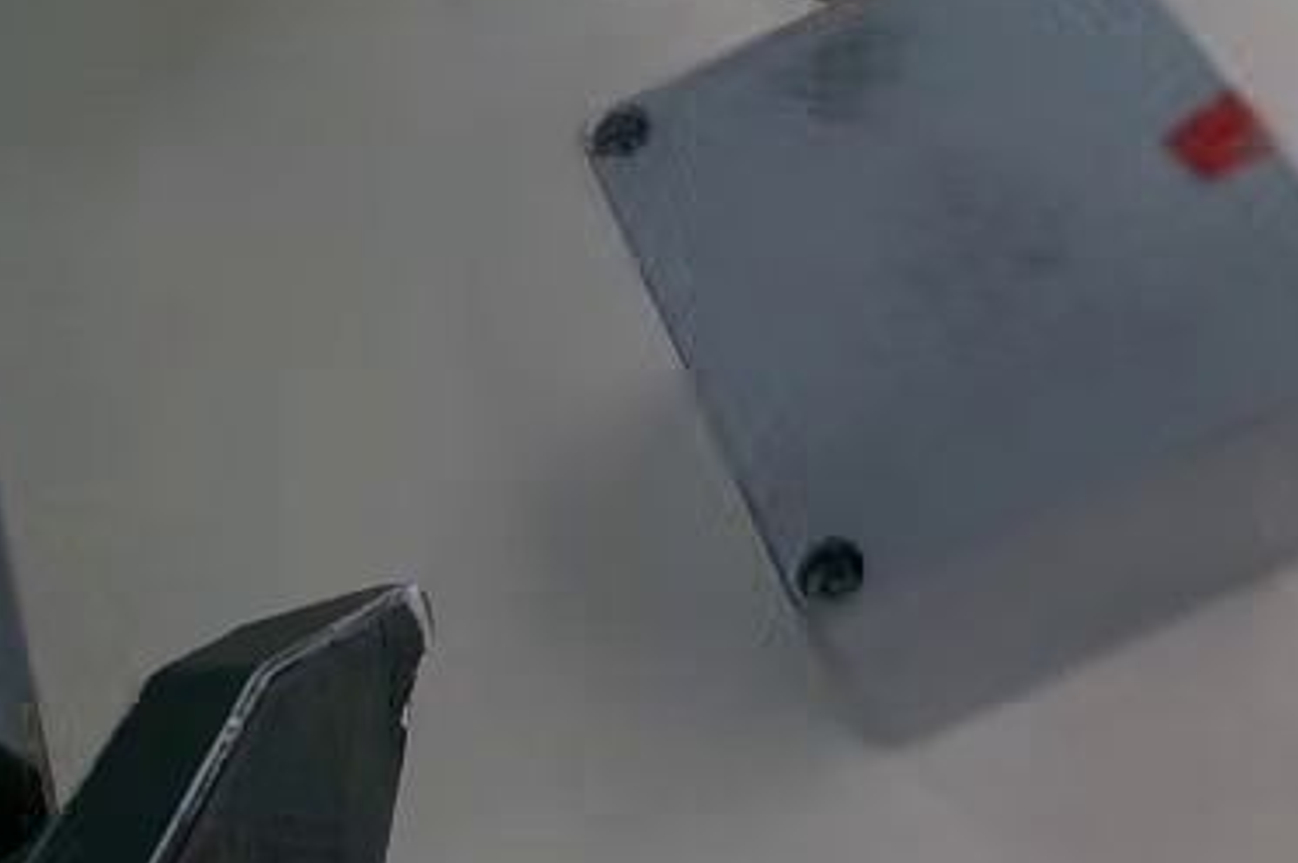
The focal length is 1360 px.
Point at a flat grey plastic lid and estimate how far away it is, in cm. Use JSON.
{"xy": [962, 238], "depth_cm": 15.4}
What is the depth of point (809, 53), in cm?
16.5
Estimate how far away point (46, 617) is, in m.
0.244
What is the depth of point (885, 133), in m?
0.160
